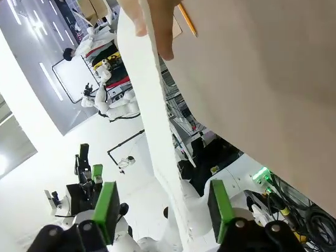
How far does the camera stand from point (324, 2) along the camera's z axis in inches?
5.48

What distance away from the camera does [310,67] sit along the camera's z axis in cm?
20.3

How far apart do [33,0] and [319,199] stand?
268.31 inches

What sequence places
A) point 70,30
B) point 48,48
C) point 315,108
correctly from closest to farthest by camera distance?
1. point 315,108
2. point 48,48
3. point 70,30

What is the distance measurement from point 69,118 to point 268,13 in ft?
17.20

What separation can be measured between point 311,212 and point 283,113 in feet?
1.65

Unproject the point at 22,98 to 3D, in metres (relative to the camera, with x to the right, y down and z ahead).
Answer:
(-2.823, -0.547, 3.849)

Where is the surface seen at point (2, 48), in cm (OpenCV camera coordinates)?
(-318.2, -148.4, 344.7)

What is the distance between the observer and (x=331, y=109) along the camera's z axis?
0.20 metres

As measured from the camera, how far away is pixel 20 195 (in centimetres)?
397.0

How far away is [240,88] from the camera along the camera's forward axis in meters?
0.39

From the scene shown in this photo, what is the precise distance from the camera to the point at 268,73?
28.5 centimetres

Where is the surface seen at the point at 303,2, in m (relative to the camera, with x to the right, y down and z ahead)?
(0.121, -0.111, 0.161)

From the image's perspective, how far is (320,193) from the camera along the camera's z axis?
300mm

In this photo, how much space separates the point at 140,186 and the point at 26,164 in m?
2.37

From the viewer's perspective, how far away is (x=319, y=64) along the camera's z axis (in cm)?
18.9

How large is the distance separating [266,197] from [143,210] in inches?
128.70

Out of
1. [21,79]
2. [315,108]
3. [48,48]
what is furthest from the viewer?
[48,48]

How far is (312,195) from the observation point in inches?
13.00

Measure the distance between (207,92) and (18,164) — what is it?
4.90m

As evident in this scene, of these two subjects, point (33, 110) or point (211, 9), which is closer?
point (211, 9)

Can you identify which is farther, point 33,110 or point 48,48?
point 48,48

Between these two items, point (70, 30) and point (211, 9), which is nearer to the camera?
point (211, 9)
